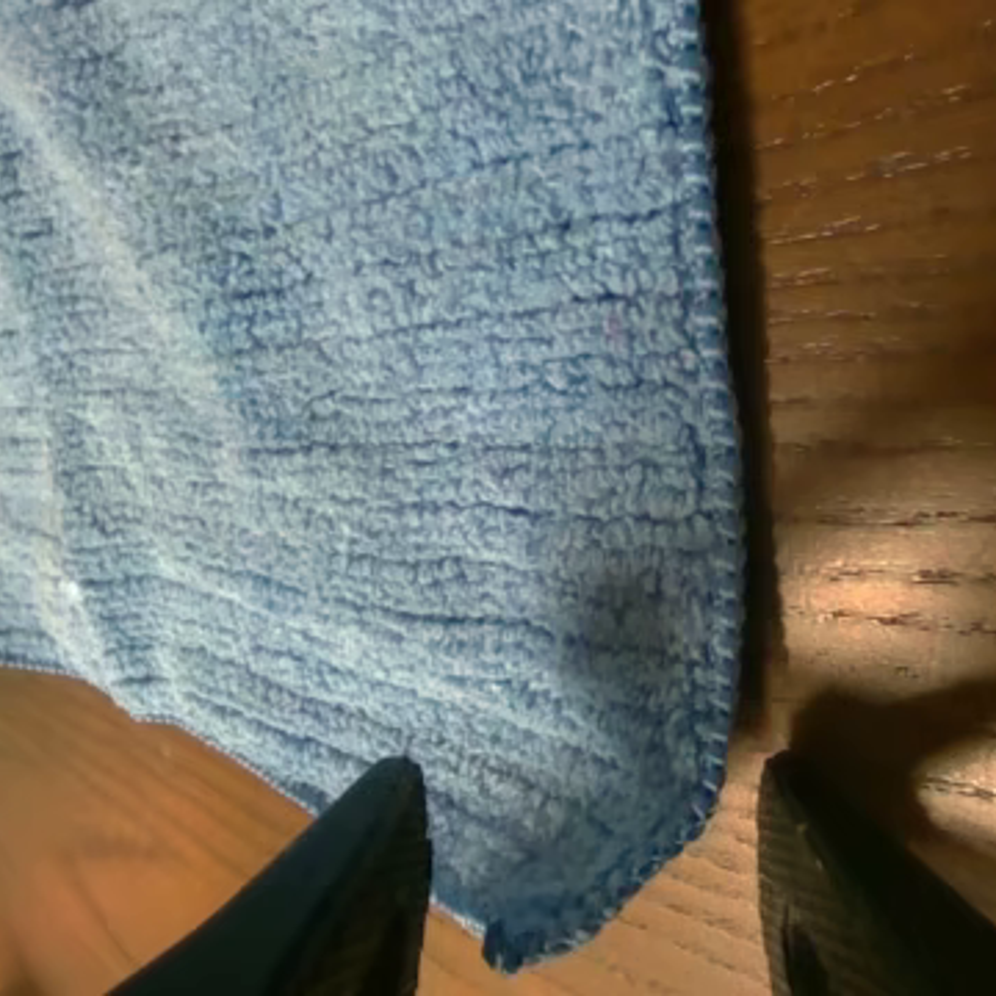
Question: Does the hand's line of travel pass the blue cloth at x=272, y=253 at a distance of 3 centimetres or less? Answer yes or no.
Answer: No

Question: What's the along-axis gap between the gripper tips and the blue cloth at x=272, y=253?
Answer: 2.0 inches along the approach axis.

